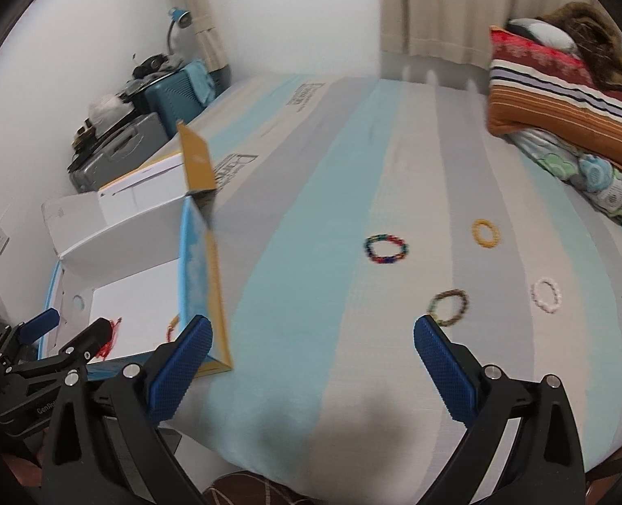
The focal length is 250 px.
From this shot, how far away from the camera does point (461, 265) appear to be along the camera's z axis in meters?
0.35

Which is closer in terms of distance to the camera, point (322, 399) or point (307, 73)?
point (322, 399)

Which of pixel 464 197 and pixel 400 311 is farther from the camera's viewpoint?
pixel 464 197

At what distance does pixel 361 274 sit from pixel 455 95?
0.96 meters

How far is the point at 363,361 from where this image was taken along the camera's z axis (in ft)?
0.94

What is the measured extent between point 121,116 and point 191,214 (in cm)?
88.2

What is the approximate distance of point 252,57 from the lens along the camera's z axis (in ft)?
3.27

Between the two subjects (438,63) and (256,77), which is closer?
(438,63)

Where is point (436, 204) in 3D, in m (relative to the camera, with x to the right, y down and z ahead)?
(0.246, -0.093, 0.444)

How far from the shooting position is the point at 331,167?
55.6 centimetres

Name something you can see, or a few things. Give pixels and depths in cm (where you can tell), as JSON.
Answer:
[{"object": "striped bedspread", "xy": [309, 212], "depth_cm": 46.1}, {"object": "brown bead bracelet", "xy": [450, 306]}, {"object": "multicolour bracelet", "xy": [386, 249]}]

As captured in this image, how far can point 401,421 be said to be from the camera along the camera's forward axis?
0.23m

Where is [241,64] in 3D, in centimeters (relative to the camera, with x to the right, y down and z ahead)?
(-38.2, -101.5, 104.0)

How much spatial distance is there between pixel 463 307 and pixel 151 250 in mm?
517

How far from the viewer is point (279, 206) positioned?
1.580 ft

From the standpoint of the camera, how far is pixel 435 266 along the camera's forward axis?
1.161 feet

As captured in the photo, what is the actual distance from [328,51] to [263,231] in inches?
40.52

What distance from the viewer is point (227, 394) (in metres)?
0.28
